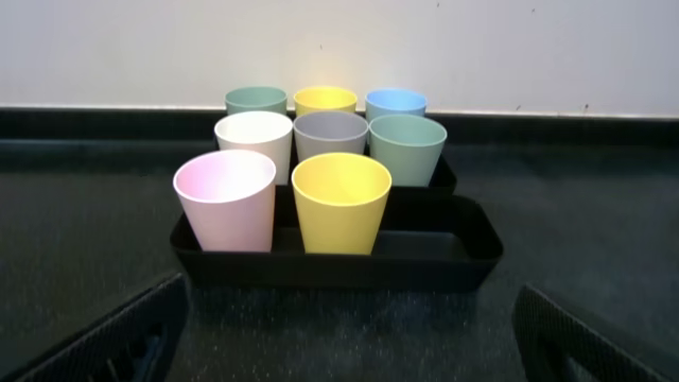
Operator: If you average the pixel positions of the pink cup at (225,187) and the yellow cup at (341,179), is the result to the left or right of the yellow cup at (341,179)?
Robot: Left.
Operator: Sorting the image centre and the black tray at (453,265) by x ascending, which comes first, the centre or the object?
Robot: The centre.
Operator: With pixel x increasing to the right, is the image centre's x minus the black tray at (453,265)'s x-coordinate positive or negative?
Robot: Negative.
